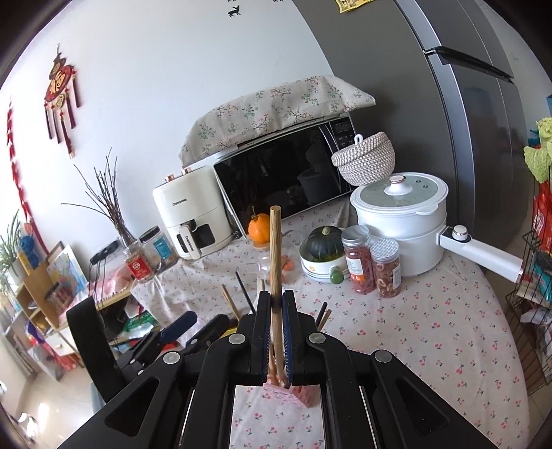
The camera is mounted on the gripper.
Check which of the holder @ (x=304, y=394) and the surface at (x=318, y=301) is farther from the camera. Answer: surface at (x=318, y=301)
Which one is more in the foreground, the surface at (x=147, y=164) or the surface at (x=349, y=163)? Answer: surface at (x=349, y=163)
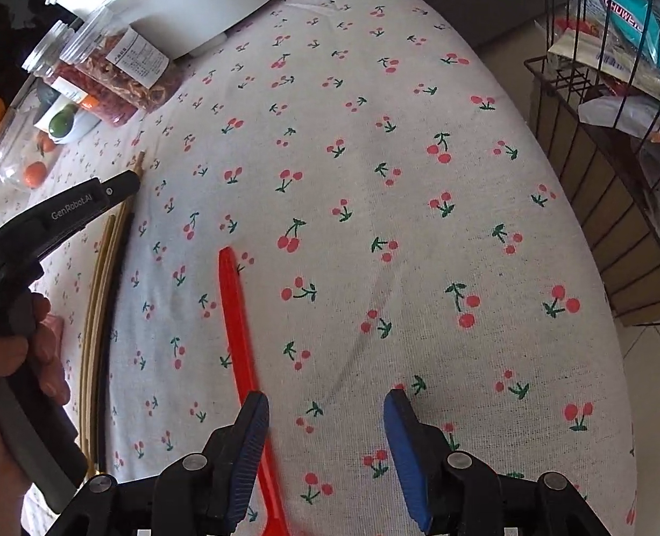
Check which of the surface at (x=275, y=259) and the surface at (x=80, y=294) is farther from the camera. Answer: surface at (x=80, y=294)
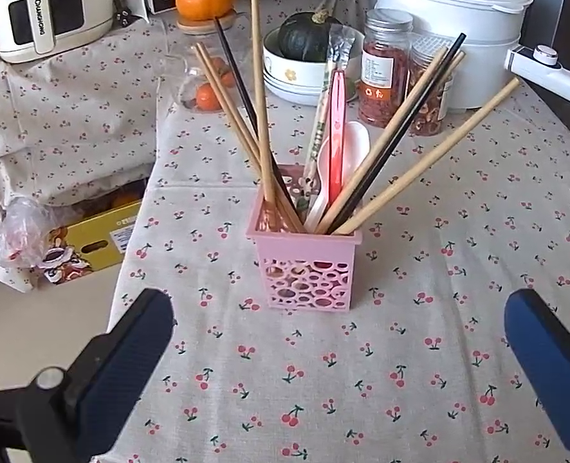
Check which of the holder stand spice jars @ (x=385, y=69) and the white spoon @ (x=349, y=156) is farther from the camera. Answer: holder stand spice jars
